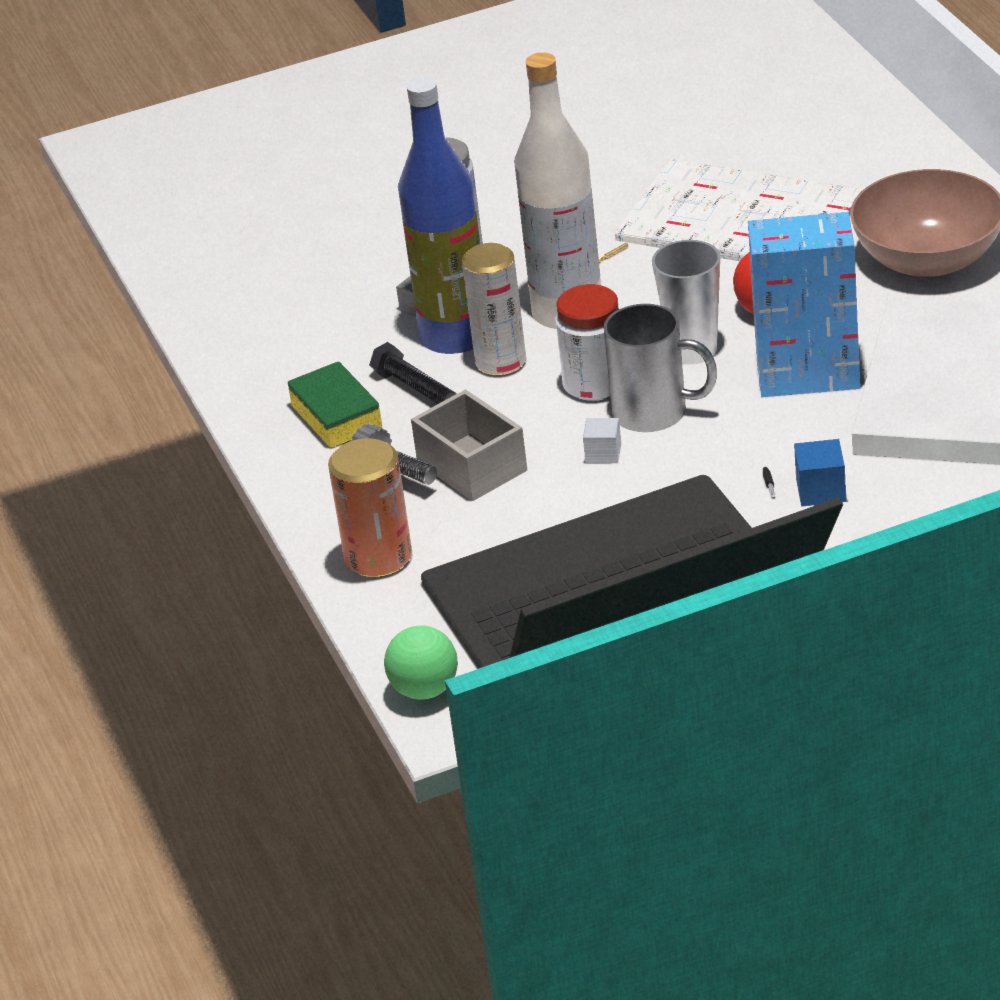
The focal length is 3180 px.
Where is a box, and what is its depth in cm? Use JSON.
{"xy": [804, 304], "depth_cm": 312.0}
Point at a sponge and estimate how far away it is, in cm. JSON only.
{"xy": [333, 403], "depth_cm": 320.3}
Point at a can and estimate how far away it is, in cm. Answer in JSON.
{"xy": [370, 507], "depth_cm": 296.9}
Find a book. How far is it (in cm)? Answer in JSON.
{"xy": [723, 205], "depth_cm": 345.7}
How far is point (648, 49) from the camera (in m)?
3.758
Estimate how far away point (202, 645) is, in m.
4.055
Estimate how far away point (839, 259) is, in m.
3.088
